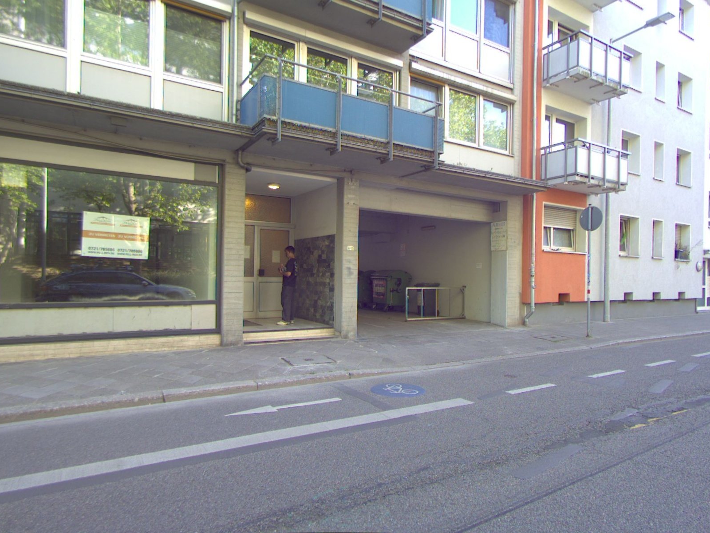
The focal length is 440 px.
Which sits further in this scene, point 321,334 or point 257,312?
point 257,312

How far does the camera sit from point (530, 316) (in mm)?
12863

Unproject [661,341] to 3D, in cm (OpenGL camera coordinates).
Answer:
(725, -170, -1057)

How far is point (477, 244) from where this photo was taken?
1328cm

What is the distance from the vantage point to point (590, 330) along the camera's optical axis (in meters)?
11.5

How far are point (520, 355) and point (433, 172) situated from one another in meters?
4.27

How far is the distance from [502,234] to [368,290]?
5.96m

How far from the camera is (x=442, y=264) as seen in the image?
47.7 feet

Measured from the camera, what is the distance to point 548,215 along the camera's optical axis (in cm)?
1353

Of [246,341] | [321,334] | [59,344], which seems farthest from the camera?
[321,334]

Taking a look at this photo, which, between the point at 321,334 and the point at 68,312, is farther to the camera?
the point at 321,334

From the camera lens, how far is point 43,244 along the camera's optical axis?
56.6ft

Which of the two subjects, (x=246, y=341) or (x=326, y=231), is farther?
(x=326, y=231)

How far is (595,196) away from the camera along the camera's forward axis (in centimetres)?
1428

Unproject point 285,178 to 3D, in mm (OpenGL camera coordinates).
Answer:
(-1575, 1883, -9752)

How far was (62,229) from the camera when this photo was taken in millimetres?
18328

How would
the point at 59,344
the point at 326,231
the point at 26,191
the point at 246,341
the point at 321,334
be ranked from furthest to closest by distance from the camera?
the point at 26,191 > the point at 326,231 > the point at 321,334 > the point at 246,341 > the point at 59,344

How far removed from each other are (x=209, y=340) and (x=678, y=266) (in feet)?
58.6

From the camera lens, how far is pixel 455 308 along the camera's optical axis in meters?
14.0

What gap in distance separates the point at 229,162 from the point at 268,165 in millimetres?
761

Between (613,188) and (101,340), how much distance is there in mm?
13829

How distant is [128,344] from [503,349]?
707 cm

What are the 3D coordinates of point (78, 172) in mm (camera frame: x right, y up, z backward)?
(-4719, 1540, -7307)
